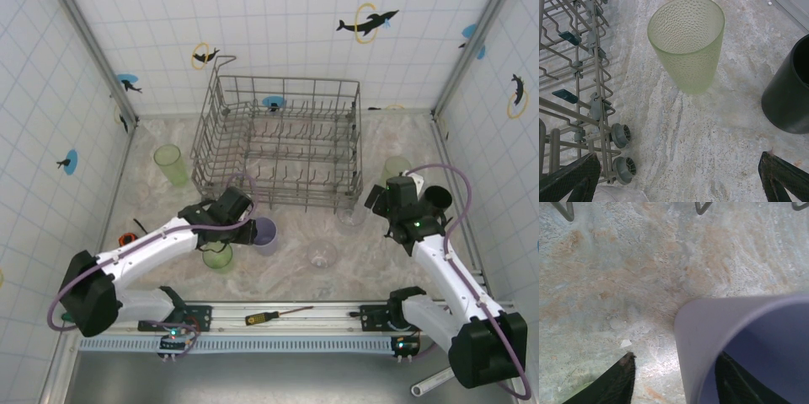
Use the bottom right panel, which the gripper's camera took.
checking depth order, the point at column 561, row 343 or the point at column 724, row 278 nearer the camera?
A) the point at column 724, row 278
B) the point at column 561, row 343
B
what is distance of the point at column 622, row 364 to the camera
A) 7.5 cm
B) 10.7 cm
A
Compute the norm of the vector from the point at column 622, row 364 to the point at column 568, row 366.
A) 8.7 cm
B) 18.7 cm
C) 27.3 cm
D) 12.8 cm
D
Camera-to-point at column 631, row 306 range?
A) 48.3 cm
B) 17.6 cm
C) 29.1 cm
B
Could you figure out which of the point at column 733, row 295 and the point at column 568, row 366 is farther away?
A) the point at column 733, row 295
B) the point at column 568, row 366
A
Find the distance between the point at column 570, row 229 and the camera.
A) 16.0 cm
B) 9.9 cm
A
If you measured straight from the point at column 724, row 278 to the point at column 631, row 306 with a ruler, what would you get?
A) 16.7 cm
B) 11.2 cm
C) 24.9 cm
B
